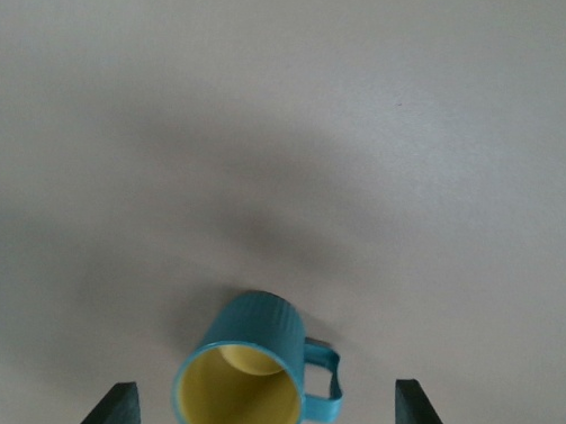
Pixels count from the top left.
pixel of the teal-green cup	(x=252, y=377)
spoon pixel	Spoon not found.
